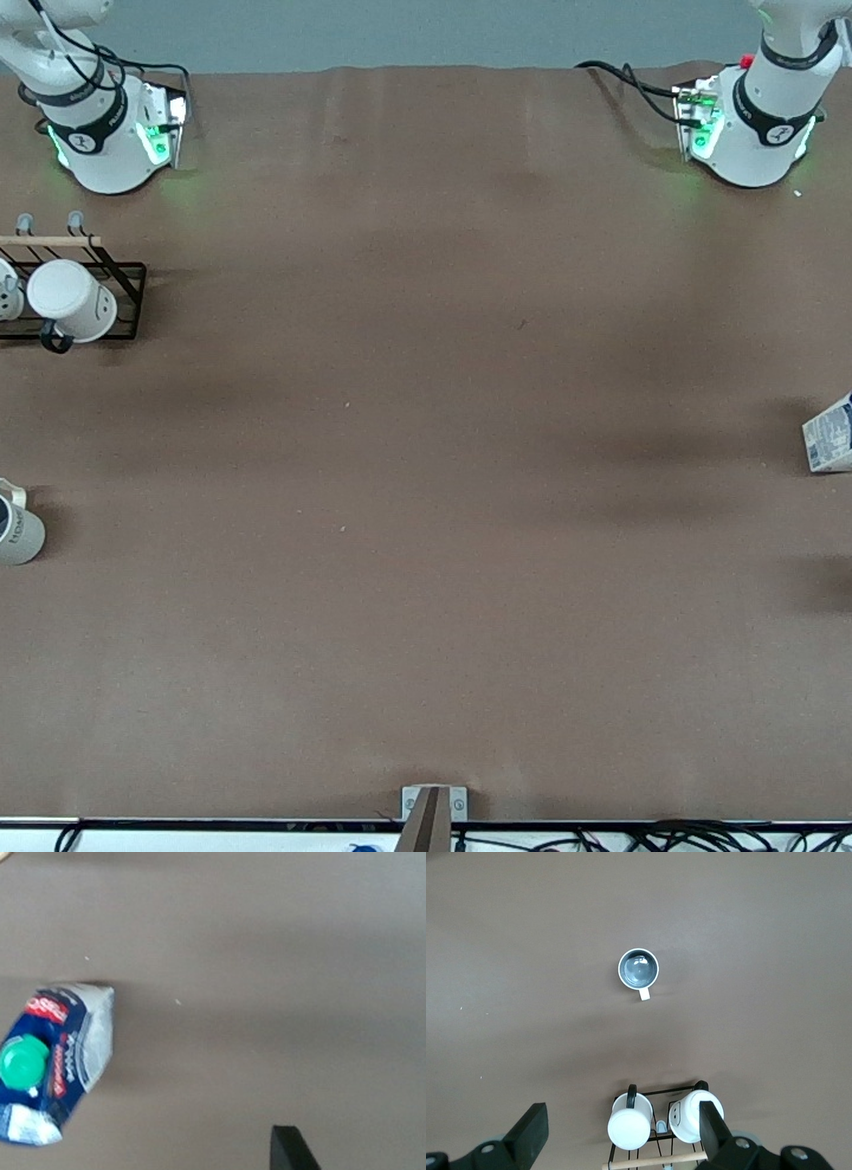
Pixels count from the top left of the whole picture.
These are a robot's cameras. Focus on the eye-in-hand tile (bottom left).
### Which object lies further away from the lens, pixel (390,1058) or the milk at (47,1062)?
My answer is pixel (390,1058).

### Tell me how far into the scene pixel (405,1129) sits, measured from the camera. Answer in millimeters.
Close to 587mm.

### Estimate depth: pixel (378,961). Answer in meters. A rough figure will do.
About 0.54m.

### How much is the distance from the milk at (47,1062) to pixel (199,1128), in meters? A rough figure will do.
About 0.26m, straight-line.

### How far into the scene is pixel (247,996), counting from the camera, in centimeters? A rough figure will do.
Estimated at 53cm.

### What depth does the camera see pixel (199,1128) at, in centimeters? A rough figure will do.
About 56cm.

